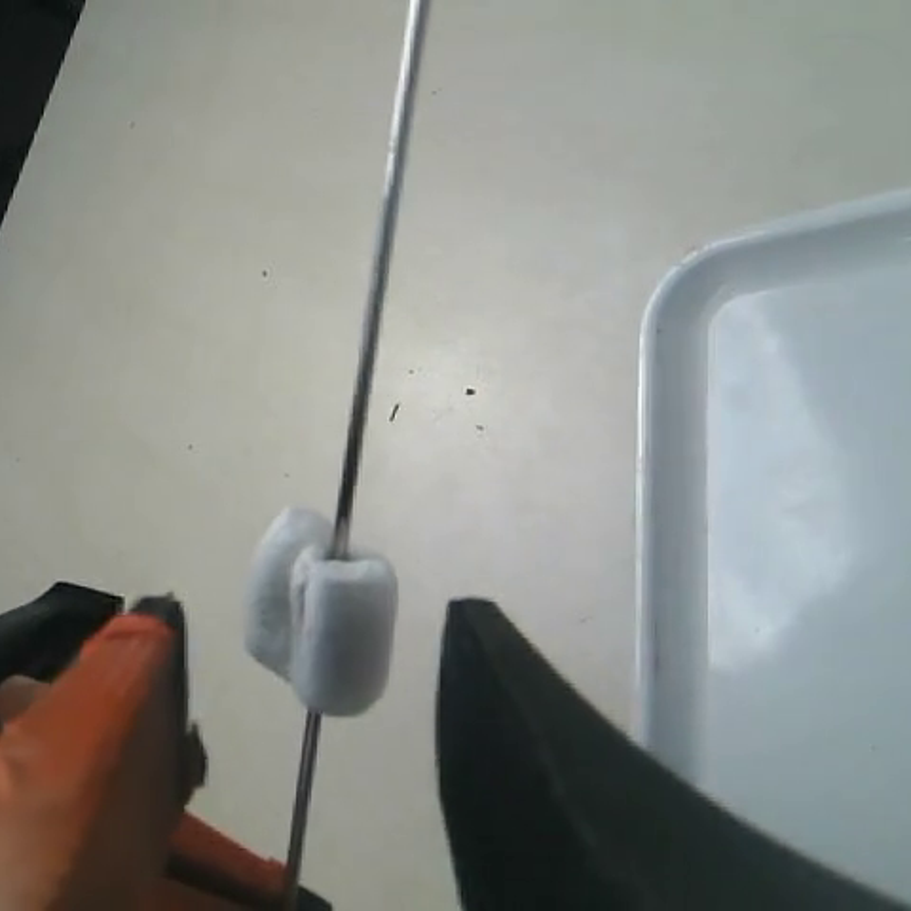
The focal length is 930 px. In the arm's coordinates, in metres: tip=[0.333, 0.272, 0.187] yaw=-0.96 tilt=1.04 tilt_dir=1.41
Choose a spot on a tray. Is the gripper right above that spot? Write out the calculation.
Tray: pixel (784, 374)
Spot straight below the gripper: (900, 691)
Offset right in the image ~ -0.020 m
Offset up in the image ~ 0.092 m
Image right, in the arm's axes = (cos(yaw), sin(yaw)) = (cos(-0.96), sin(-0.96)) = (0.574, -0.819)
Image up, in the arm's axes = (-sin(yaw), cos(yaw)) = (0.819, 0.574)
Move = offset right * image right + offset up * image up = -0.020 * (0.574, -0.819) + 0.092 * (0.819, 0.574) = (0.064, 0.069) m
Target = tip + move = (0.333, 0.272) + (0.064, 0.069) = (0.397, 0.341) m
Distance to move = sqrt(0.064**2 + 0.069**2) = 0.094 m
Lined up (within 0.02 m)? 0.094 >= 0.02, so no
